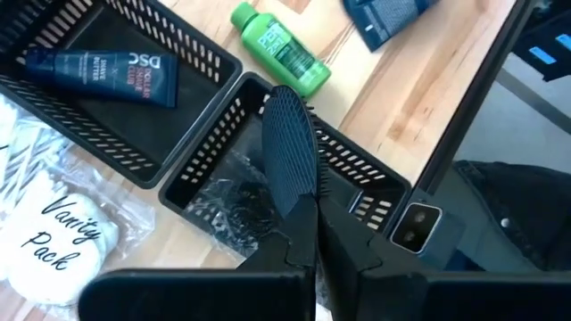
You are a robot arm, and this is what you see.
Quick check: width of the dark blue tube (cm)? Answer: 3.4 centimeters
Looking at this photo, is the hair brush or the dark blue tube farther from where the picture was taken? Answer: The dark blue tube
